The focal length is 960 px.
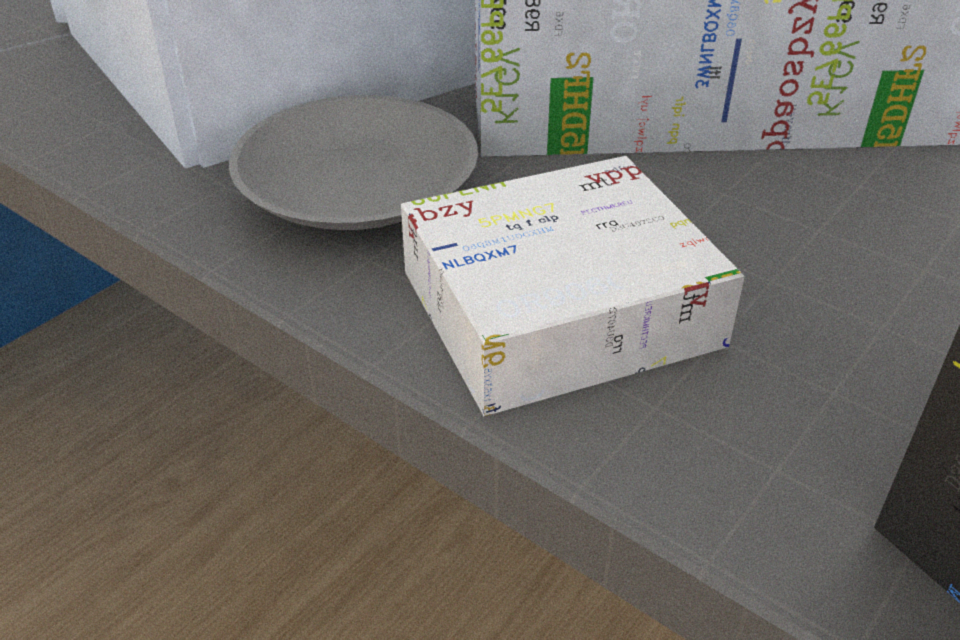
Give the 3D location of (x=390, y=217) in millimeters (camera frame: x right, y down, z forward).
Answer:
(-30, -34, 321)

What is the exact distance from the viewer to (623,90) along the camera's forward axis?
365mm

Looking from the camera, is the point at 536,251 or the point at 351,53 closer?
the point at 536,251

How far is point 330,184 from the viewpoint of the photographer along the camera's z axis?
1.178 ft

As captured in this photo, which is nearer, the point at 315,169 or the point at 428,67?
the point at 315,169

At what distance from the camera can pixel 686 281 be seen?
27.4 cm

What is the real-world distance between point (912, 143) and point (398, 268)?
217mm

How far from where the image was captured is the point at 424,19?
397 mm

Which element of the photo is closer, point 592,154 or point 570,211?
point 570,211

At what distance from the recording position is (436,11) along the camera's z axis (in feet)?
1.31

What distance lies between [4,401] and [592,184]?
1031 mm

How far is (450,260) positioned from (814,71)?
0.18 metres

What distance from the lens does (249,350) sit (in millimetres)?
328

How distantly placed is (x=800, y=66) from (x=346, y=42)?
0.576 feet

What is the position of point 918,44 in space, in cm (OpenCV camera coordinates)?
(16.3, -10.3, 35.8)

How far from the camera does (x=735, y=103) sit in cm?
37.1

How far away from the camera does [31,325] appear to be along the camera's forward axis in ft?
4.05
